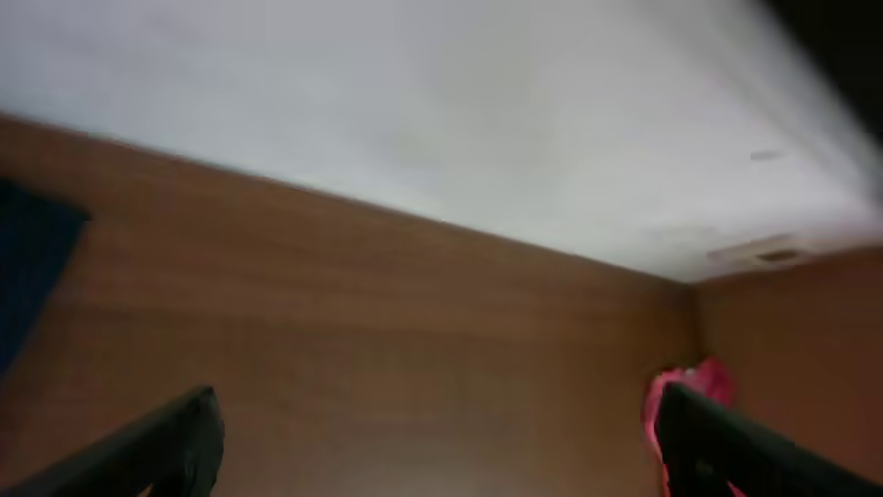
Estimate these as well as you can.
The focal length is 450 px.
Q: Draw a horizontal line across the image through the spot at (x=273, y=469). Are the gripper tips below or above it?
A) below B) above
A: B
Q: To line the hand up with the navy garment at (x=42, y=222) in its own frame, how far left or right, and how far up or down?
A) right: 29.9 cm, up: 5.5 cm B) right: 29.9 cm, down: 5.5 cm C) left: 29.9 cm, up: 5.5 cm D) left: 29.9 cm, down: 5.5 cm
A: D
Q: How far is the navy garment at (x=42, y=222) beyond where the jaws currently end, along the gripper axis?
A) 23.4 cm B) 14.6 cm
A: A
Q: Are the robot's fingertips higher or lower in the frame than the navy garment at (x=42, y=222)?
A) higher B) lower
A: B
